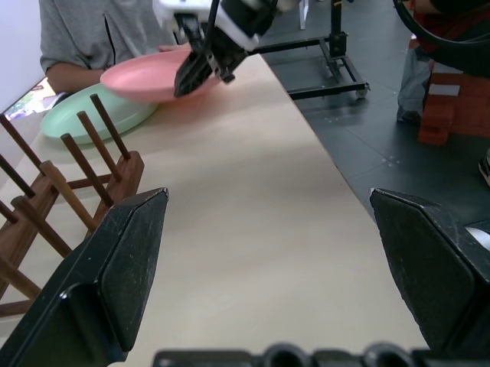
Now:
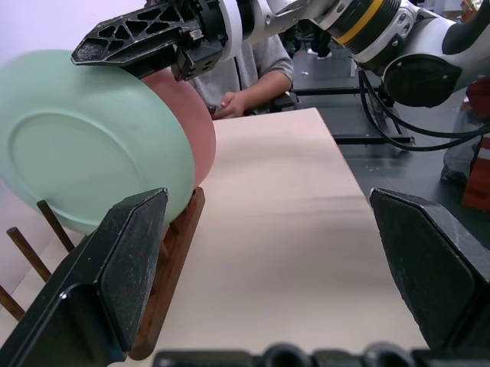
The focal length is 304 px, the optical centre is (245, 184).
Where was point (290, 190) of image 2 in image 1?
[236, 141]
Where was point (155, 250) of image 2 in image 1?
on the gripper
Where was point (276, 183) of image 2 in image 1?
[221, 135]
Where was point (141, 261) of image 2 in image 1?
on the gripper
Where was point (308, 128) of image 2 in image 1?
[253, 76]
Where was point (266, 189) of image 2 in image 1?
[209, 143]
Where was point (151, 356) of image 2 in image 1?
hidden
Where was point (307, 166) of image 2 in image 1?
[253, 114]
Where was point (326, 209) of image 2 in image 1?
[275, 154]
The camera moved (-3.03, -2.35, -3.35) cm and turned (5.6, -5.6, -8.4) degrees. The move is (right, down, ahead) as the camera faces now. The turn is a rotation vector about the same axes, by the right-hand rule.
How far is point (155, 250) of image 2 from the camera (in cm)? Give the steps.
In image 1: it moves with the camera, so can't triangulate
Depth by eye ≈ 9.1 cm
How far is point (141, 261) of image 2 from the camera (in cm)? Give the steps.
In image 1: it moves with the camera, so can't triangulate
Depth by eye ≈ 7.8 cm
